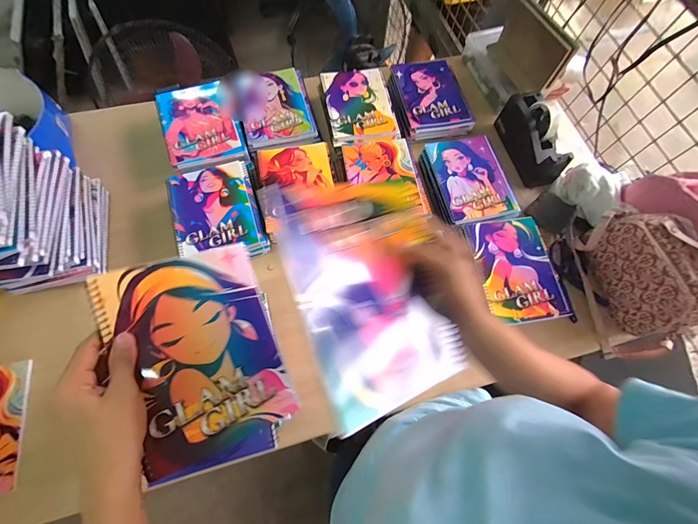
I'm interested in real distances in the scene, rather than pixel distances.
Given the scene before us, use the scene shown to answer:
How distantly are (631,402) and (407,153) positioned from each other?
1.913 feet

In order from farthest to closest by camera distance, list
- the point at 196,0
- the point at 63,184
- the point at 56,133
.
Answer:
1. the point at 196,0
2. the point at 56,133
3. the point at 63,184

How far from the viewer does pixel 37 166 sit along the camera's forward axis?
0.503 meters

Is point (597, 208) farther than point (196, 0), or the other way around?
point (196, 0)

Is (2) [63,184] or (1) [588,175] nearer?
(2) [63,184]

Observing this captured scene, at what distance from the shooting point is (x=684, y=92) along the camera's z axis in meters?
0.613

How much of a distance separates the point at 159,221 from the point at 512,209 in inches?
30.72

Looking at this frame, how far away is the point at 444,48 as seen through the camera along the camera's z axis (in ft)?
4.225

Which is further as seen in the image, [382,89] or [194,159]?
[382,89]

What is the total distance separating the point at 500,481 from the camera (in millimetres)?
206

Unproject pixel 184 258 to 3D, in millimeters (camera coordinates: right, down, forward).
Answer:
(-178, -4, 332)

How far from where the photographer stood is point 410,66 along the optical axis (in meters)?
0.792

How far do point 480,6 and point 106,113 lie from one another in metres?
1.202

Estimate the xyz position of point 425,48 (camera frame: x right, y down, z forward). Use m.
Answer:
(0.350, -0.977, 1.395)

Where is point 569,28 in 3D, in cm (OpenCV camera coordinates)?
(60.7, -64.1, 83.7)

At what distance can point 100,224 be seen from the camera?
0.627 m

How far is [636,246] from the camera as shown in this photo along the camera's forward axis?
563 mm

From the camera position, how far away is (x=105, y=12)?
1.786 m

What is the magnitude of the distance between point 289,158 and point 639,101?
0.807 meters

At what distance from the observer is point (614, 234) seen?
0.596m

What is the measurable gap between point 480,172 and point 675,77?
464mm

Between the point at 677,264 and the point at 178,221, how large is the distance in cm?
90.8

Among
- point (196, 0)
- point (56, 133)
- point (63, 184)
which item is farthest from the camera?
point (196, 0)
